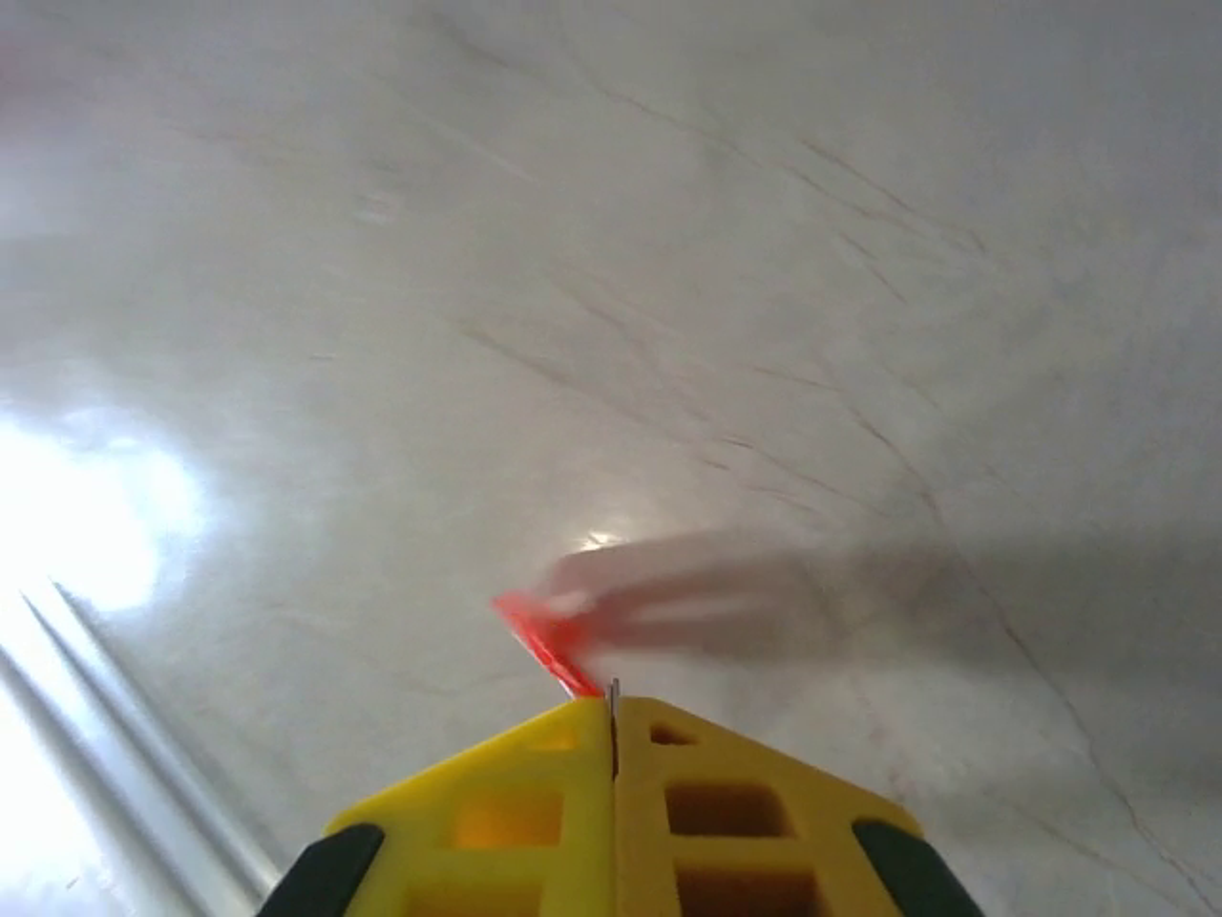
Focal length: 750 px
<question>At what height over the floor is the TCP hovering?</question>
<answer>1.8 inches.</answer>
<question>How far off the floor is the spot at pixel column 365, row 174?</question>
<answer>0.0 inches.</answer>
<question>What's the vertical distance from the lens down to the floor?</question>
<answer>4.8 inches.</answer>
